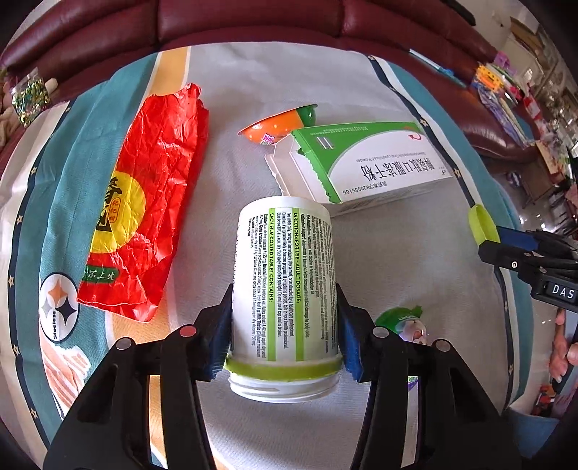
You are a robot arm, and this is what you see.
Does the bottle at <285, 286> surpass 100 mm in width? No.
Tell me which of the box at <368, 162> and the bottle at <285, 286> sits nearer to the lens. The bottle.
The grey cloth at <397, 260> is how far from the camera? 156 mm.
